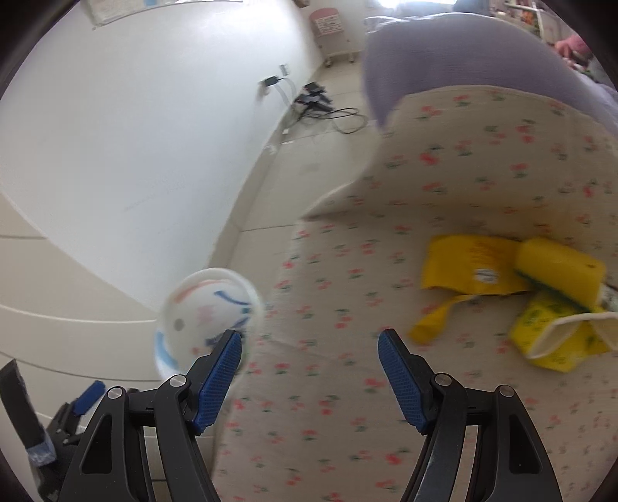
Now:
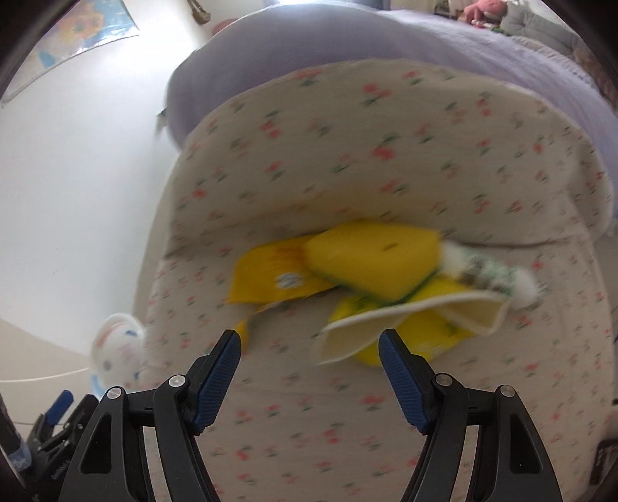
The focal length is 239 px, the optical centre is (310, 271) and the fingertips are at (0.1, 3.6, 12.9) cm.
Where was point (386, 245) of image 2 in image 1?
[587, 263]
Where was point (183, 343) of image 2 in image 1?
[341, 321]
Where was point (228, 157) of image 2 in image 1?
[480, 137]
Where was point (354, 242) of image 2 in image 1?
[563, 255]
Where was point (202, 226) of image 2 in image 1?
[404, 194]
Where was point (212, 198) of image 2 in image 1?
[441, 169]
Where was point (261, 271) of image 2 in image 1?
[460, 260]
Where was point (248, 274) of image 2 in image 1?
[447, 260]
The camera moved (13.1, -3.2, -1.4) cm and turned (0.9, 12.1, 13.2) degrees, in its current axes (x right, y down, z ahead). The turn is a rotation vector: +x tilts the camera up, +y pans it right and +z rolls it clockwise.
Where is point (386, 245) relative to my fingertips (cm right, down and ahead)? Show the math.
Match in image 1: (587, 263)
Lens distortion: too large to triangulate
Depth ≈ 13.6 cm
Right of the camera ≈ 4.5 cm
Down from the camera ≈ -1.6 cm
From the fingertips = (right, down, depth) - fingertips = (4.5, -1.6, 13.6) - (0.1, 3.6, 12.9) = (4.4, -5.2, 0.7) cm
Between the fingers? no
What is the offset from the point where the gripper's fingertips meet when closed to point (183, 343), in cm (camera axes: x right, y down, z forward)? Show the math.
Match in image 1: (341, 321)
Lens distortion: too large to triangulate
Depth ≈ 22.6 cm
Right of the camera ≈ -13.9 cm
Down from the camera ≈ 7.9 cm
From the fingertips = (right, down, depth) - fingertips = (-13.9, 7.9, 22.6) - (0.1, 3.6, 12.9) = (-14.0, 4.3, 9.7) cm
Between the fingers? no
